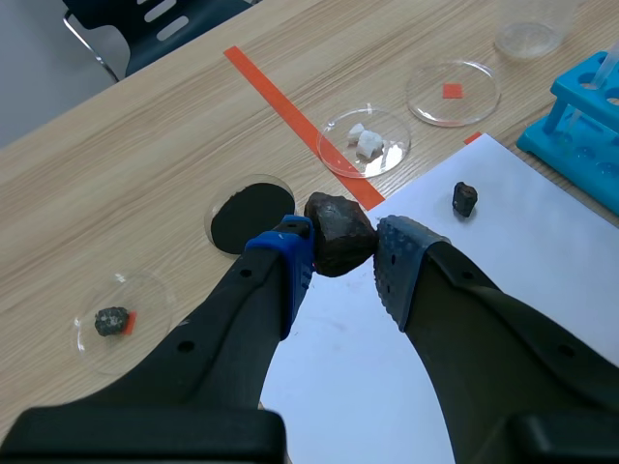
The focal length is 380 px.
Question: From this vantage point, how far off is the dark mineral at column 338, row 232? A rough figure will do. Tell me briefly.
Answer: 5 in from the camera.

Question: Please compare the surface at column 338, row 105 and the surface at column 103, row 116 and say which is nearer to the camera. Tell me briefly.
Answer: Closer: the surface at column 338, row 105

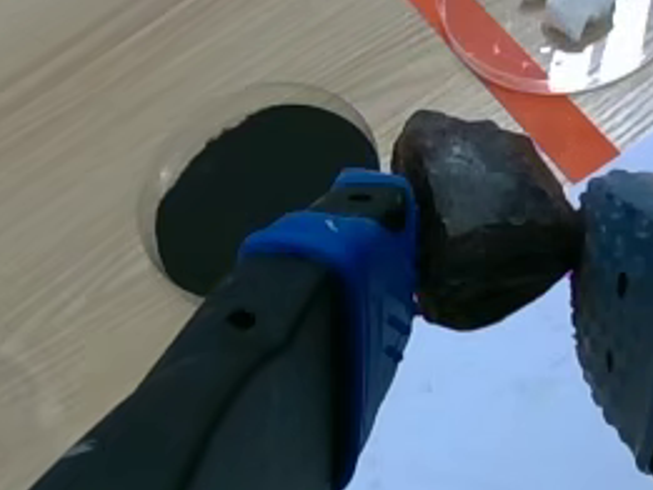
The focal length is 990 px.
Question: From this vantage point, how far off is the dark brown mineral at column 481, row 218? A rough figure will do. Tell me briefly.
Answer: 5 in from the camera.

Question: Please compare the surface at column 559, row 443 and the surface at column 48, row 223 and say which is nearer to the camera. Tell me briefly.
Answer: Closer: the surface at column 559, row 443

